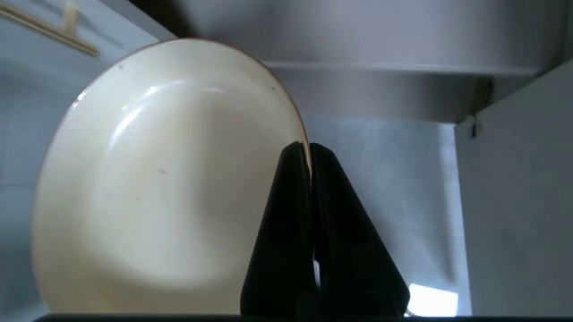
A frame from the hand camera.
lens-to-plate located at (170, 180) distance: 6.6 inches
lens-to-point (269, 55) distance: 14.9 inches
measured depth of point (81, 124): 6.4 inches
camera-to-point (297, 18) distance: 14.5 inches
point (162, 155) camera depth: 6.7 inches
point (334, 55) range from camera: 13.8 inches
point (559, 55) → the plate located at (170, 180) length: 14.4 inches
